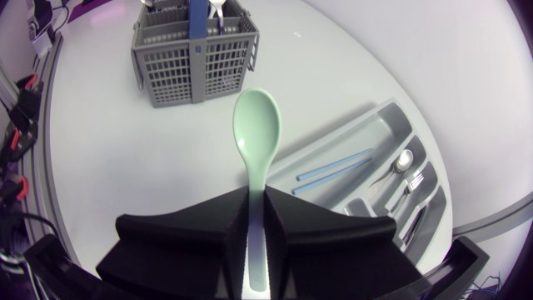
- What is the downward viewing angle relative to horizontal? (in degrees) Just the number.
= 62
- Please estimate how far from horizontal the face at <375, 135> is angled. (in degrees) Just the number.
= 1
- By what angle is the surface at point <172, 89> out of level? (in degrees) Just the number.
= 88
